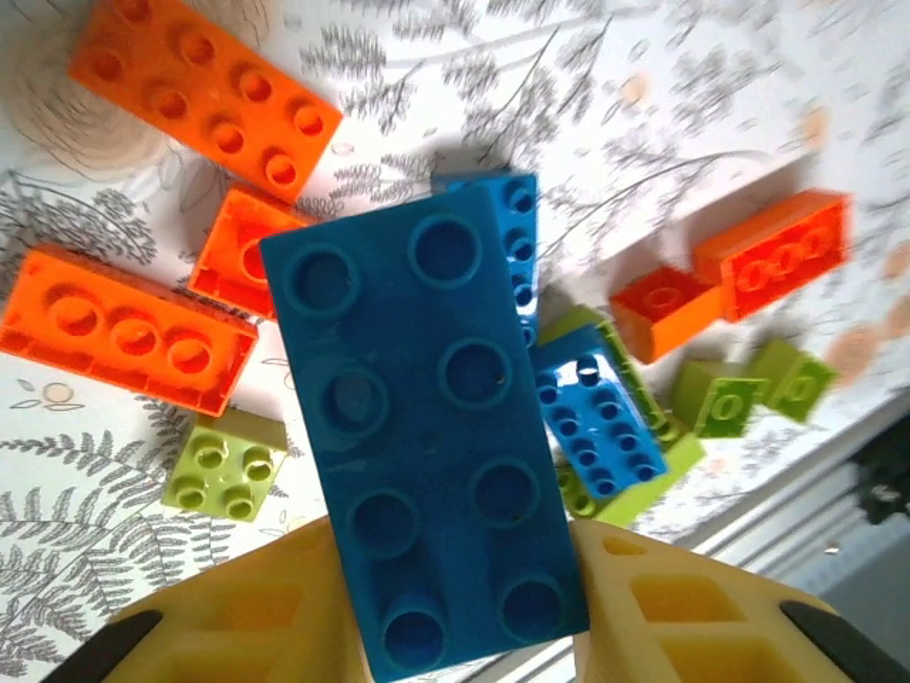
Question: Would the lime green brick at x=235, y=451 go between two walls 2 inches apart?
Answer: yep

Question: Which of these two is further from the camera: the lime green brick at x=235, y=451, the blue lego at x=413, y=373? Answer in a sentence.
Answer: Ranking the lime green brick at x=235, y=451 and the blue lego at x=413, y=373 by depth, the farther comes out as the lime green brick.

